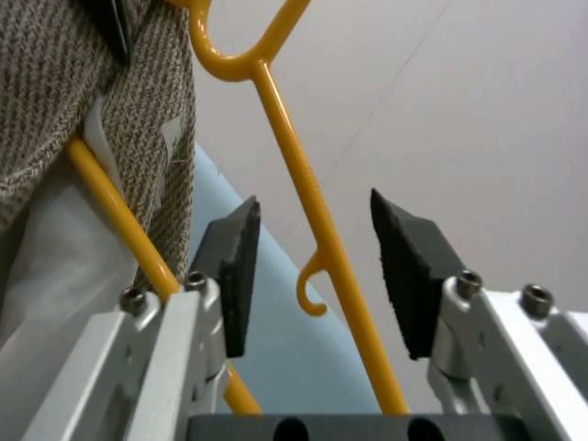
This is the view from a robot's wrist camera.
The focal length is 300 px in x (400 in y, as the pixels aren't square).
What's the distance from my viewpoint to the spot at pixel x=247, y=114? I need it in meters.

0.872 meters.

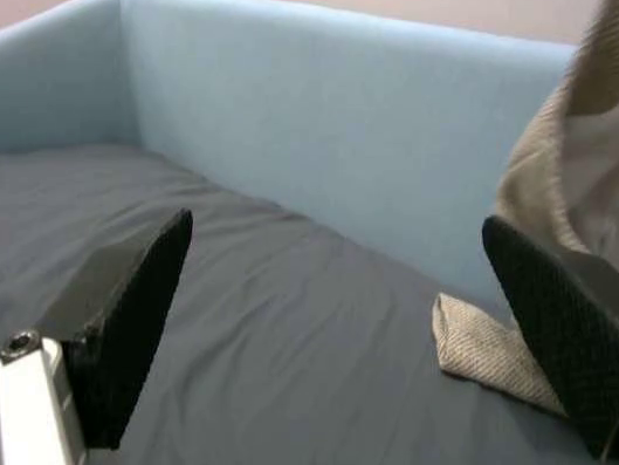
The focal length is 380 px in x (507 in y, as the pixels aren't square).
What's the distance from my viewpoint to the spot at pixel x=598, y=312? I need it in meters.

0.083 meters.

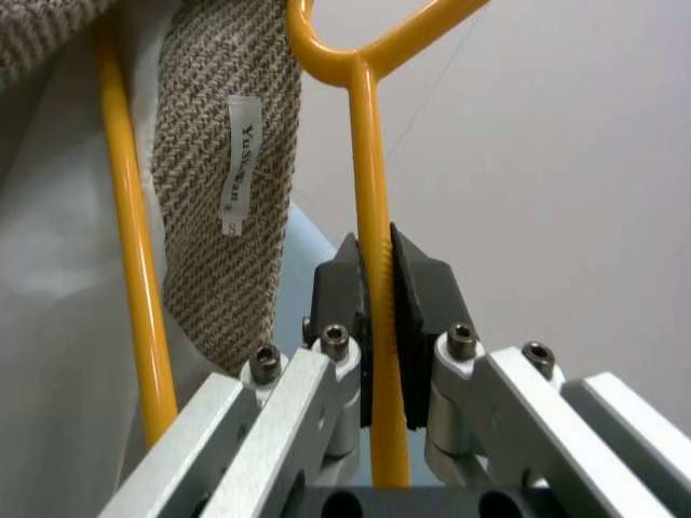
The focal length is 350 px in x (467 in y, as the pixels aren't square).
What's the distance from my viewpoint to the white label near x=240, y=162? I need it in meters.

0.157 meters.

